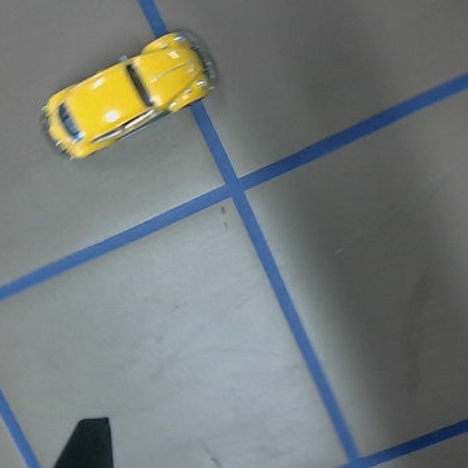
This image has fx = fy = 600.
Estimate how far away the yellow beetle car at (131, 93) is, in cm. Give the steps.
Physical span ≈ 12.5 cm
Edge pixels: (48, 138), (207, 53)
Apparent span = √((207 - 48)² + (138 - 53)²) = 180 px
Depth = focal length × physical span / apparent span = 600 × 12.5 / 180 = 41.7 cm
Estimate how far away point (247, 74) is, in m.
0.425
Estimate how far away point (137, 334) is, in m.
0.463
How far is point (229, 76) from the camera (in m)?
0.426
